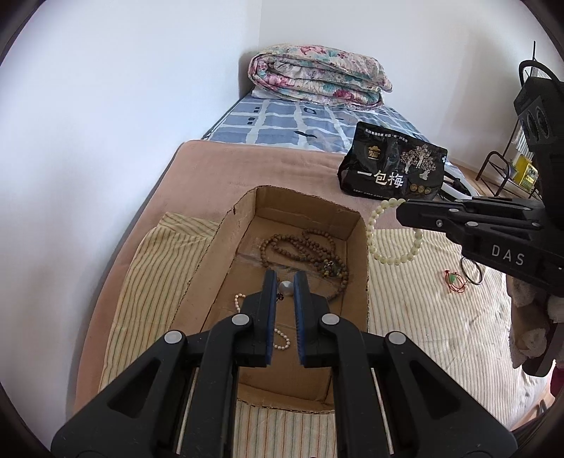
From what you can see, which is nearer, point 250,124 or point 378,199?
point 378,199

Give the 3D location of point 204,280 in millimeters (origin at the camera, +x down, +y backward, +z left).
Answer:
(63, -217, 84)

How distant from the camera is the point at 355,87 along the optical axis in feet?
2.998

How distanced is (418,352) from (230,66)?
995 mm

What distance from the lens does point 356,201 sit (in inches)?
16.52

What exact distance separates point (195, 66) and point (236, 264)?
1.757 feet

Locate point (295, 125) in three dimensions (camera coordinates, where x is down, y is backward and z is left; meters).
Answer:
(-0.340, -0.709, -0.045)

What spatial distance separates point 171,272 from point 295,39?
5.054 feet

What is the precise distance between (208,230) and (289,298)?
0.524 feet

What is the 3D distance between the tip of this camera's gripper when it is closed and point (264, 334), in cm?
6.3

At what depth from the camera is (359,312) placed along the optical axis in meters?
0.207

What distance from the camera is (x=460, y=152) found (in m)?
1.511

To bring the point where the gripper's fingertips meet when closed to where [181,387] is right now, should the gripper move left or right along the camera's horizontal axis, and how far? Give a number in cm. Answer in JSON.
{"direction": "left", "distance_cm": 3.1}

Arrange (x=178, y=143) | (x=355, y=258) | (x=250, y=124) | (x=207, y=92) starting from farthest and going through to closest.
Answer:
1. (x=250, y=124)
2. (x=207, y=92)
3. (x=178, y=143)
4. (x=355, y=258)

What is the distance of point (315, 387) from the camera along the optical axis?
18.3 cm

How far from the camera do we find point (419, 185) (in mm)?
398

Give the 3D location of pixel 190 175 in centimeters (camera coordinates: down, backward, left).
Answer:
(-9.7, -41.7, 19.2)

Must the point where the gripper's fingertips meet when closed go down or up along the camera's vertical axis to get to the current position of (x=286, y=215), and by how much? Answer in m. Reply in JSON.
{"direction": "up", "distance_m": 0.046}

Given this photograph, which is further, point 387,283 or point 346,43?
point 346,43

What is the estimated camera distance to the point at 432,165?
1.260 ft

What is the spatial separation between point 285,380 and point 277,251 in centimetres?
17.1

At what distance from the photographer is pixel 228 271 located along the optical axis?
0.273 metres

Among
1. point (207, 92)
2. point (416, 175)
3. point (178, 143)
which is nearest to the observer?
point (416, 175)

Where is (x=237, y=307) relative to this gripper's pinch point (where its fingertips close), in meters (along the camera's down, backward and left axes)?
(0.064, -0.106, 0.053)

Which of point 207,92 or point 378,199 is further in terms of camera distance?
point 207,92

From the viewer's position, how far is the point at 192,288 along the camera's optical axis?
194 mm

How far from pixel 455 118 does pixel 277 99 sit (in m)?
1.618
